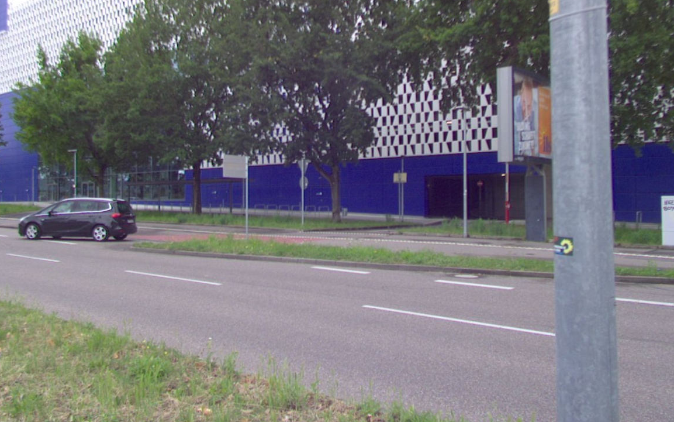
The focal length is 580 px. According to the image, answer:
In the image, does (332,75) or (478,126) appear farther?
(478,126)

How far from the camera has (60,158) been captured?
41806mm

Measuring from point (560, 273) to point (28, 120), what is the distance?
39.2 meters

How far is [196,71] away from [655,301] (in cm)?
2929

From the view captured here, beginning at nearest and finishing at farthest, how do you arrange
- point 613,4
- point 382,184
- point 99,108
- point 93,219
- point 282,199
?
point 613,4, point 93,219, point 99,108, point 382,184, point 282,199

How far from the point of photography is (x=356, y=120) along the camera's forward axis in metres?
27.5

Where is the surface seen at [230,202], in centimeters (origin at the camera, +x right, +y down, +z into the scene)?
(-1017, -81, 5455)

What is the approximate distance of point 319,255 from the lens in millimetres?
14469

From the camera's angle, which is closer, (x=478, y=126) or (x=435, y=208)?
(x=478, y=126)

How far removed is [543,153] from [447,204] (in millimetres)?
45091

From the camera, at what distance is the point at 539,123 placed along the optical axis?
1956 centimetres

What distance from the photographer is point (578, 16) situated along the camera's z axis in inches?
76.3

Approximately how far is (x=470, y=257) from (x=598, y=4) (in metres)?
13.2

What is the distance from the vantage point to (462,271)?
1289 centimetres

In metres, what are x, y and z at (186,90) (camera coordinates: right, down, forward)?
(-9.42, -7.30, 35.52)

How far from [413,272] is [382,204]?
32.7m

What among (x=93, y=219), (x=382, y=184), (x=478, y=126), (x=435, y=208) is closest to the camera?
(x=93, y=219)

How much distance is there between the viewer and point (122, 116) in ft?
114

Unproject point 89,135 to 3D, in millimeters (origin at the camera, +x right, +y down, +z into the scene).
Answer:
(-19789, -5810, 45051)

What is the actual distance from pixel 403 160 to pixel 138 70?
66.2 feet

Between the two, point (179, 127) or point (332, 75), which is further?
point (179, 127)

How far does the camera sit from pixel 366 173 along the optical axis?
152 ft

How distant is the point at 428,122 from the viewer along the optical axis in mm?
43143
